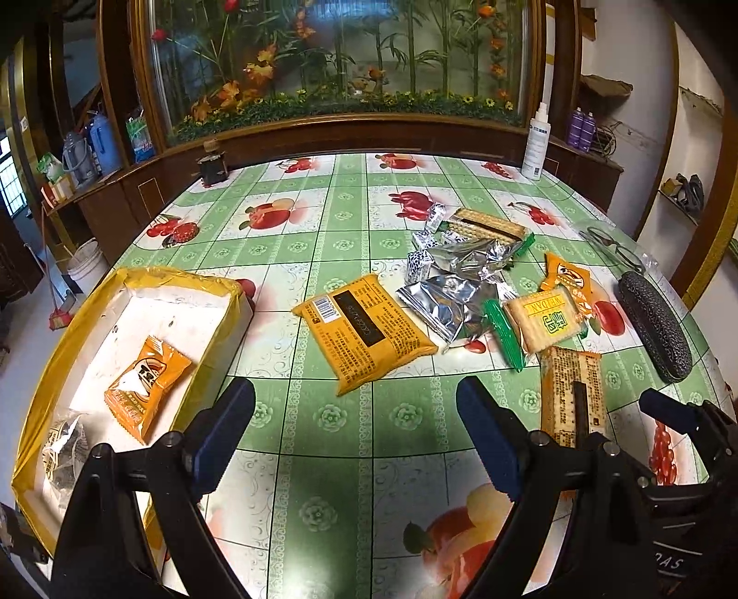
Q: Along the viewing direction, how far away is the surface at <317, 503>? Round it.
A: 0.14m
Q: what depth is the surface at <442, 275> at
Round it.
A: 0.23m
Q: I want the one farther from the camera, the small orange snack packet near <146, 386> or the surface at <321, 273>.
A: the surface at <321, 273>
